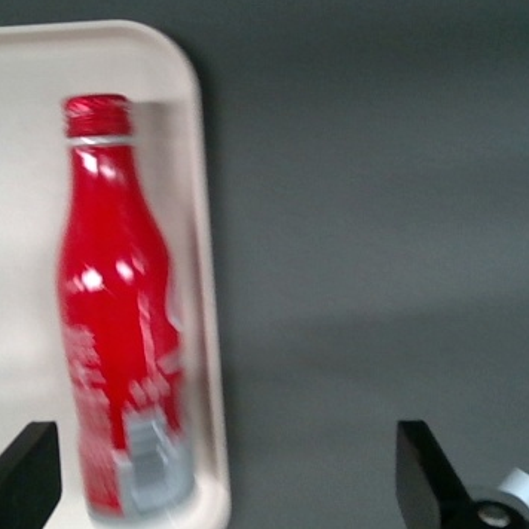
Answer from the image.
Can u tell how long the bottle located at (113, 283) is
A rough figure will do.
20 cm
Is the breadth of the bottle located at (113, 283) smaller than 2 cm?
No
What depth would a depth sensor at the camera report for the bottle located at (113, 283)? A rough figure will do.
25 cm
